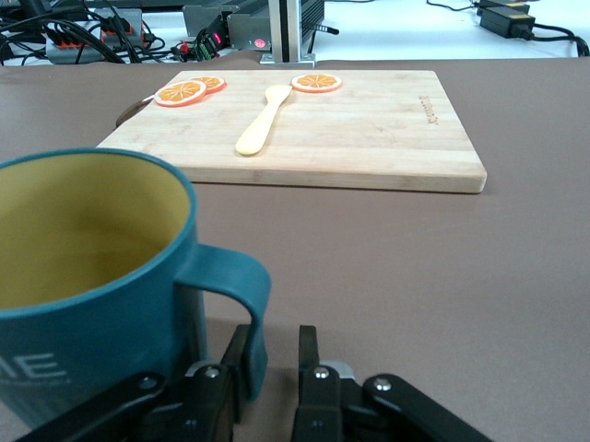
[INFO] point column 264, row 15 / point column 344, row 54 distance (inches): 5.9
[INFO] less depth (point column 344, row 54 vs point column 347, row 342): point column 347, row 342
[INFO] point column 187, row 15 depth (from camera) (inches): 26.8
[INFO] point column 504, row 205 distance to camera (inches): 10.3
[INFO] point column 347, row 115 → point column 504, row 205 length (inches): 6.5
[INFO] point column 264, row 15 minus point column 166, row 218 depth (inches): 18.0
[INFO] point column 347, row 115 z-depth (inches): 13.8
